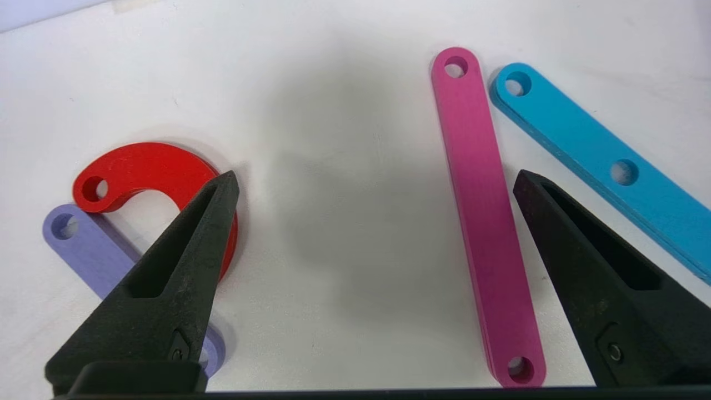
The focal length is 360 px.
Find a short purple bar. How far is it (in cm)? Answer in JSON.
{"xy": [89, 250], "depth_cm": 13.6}
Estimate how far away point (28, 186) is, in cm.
14.7
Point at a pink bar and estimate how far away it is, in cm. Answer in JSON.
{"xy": [484, 216], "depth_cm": 13.4}
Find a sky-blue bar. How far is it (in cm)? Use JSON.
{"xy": [600, 161], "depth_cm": 13.3}
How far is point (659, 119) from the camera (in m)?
0.141
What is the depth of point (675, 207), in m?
0.130
